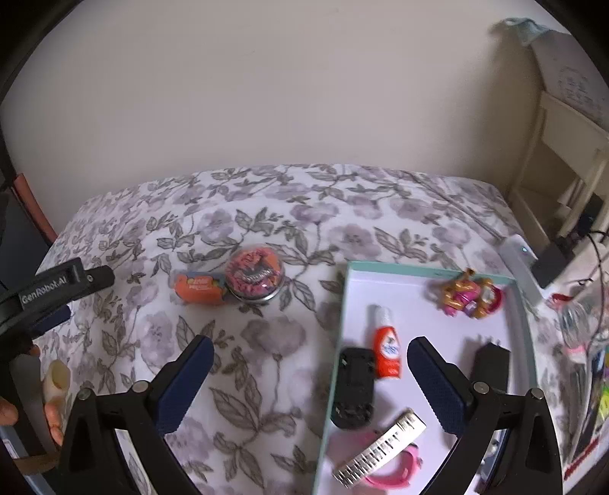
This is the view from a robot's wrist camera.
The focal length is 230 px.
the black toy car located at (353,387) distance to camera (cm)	17.8
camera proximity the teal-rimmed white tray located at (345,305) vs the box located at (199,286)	teal-rimmed white tray
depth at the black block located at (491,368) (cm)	16.2
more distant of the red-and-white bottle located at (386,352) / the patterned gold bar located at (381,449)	red-and-white bottle
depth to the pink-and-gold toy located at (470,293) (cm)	21.1
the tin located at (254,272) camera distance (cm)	26.1
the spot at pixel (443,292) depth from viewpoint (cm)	22.3
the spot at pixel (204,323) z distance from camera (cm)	25.2
